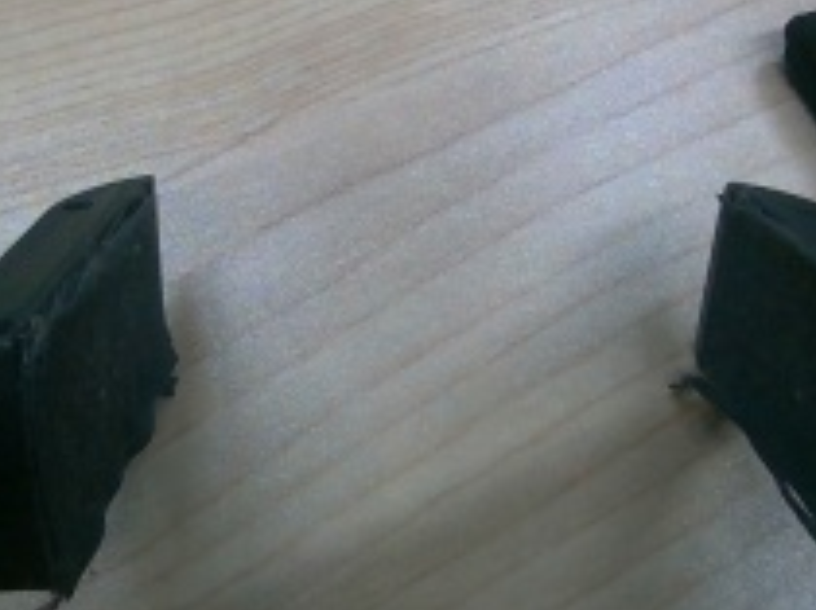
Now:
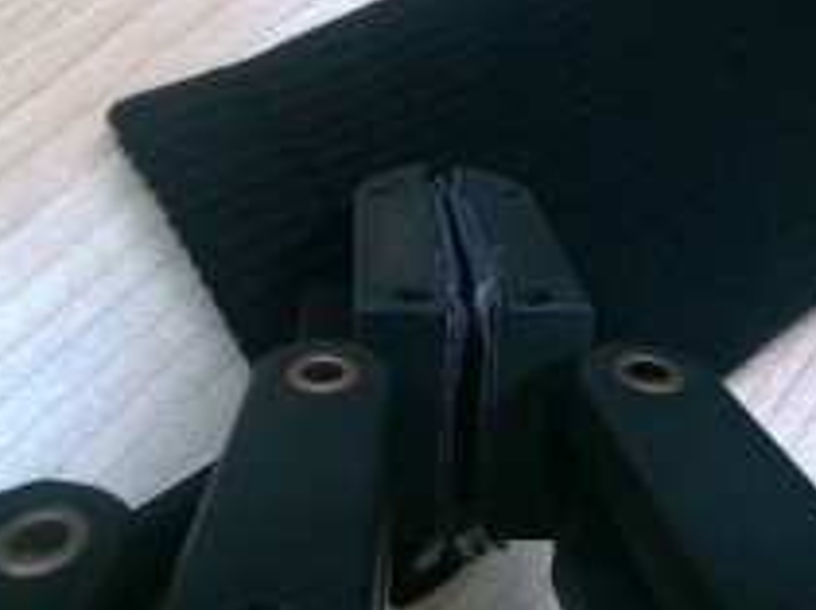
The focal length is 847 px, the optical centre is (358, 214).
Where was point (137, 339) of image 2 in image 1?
out of view
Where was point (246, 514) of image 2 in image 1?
on the gripper
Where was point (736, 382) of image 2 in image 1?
out of view
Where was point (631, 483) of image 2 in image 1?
on the gripper
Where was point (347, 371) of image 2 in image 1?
on the gripper
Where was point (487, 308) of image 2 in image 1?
on the gripper
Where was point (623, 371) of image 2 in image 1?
on the gripper
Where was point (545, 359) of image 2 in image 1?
on the gripper
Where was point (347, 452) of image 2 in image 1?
on the gripper
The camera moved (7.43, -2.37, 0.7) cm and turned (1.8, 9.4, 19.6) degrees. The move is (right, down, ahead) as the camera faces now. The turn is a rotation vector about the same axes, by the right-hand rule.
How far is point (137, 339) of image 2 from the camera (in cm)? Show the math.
Same point in image 1: out of view, so can't triangulate
Depth ≈ 11.3 cm
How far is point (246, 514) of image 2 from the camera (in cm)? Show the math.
Same point in image 1: it moves with the camera, so can't triangulate
Depth ≈ 5.6 cm
